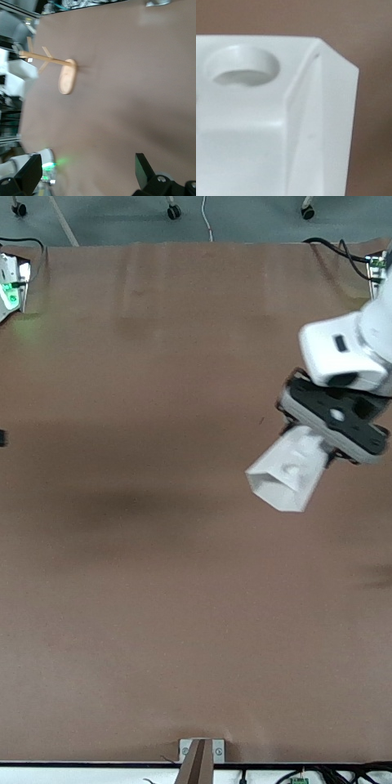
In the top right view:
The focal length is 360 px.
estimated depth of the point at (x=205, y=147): 9 centimeters
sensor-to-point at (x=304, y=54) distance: 11 centimeters
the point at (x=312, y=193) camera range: 11 centimeters
